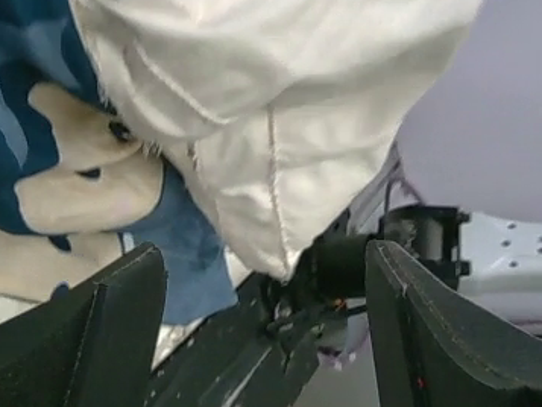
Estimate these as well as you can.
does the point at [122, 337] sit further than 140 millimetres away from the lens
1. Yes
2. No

2.

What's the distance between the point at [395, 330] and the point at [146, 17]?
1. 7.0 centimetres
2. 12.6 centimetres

2.

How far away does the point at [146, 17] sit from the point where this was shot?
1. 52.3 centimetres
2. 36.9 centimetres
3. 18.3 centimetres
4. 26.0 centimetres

3.

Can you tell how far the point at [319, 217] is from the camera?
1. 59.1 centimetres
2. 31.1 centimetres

2.

